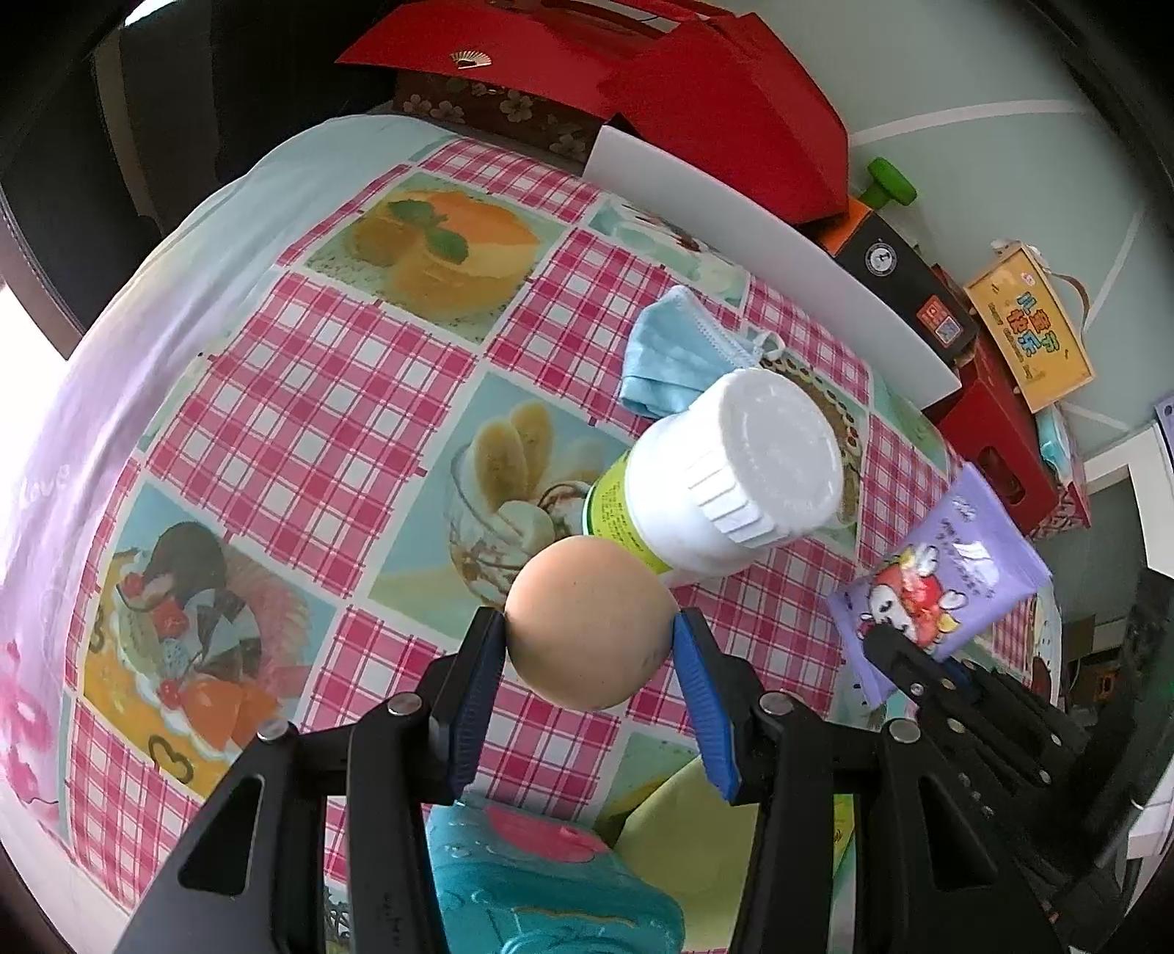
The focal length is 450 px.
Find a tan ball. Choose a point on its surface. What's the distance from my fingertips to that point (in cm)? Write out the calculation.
Where the fingertips would meet: at (584, 622), depth ≈ 13.1 cm
Tan ball: at (588, 614), depth ≈ 11.4 cm
Ahead = object depth - fingertip depth = 11.4 - 13.1 = -1.7 cm
Right of the fingertips ≈ 0.1 cm
Down from the fingertips ≈ -0.6 cm
Total distance = sqrt(ahead^2 + right^2 + down^2) = sqrt((-1.7)^2 + 0.1^2 + (-0.6)^2) = 1.8 cm
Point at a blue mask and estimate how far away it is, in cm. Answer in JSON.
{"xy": [679, 349], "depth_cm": 21.8}
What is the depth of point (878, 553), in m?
0.251
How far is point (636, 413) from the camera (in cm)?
22.1
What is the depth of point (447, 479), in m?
0.185
